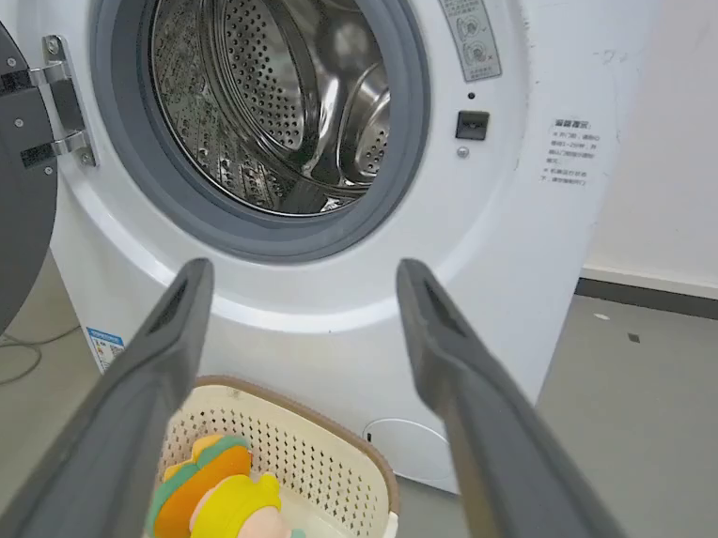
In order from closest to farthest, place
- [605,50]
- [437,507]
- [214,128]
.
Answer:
[605,50], [437,507], [214,128]

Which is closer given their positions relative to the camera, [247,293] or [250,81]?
[247,293]

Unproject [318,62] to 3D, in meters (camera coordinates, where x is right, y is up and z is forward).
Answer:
(-0.066, 0.335, 0.727)

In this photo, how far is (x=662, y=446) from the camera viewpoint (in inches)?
27.50

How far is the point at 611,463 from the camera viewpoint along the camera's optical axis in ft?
2.201

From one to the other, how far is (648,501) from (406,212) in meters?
0.517

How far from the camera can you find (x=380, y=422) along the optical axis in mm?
552

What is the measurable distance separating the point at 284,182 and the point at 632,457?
0.669 m

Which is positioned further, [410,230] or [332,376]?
[332,376]

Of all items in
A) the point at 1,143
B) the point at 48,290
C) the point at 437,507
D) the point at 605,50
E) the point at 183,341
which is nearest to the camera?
the point at 183,341

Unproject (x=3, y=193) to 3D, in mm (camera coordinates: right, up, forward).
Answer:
(-346, 73, 400)

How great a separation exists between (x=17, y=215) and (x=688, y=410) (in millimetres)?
935

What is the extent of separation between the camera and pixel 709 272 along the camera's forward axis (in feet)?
2.861

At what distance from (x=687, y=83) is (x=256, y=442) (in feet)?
2.651

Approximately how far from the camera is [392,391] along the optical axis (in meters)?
0.518

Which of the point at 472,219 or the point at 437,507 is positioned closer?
the point at 472,219

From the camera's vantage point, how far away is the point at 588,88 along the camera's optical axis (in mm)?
310

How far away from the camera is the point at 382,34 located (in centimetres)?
33.4

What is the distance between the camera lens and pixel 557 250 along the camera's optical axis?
0.378 m

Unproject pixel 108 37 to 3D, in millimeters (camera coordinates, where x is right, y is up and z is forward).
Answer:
(-235, 220, 395)

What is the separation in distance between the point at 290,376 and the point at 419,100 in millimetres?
351

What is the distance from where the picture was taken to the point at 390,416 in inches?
21.34

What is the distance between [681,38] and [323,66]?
1.712ft
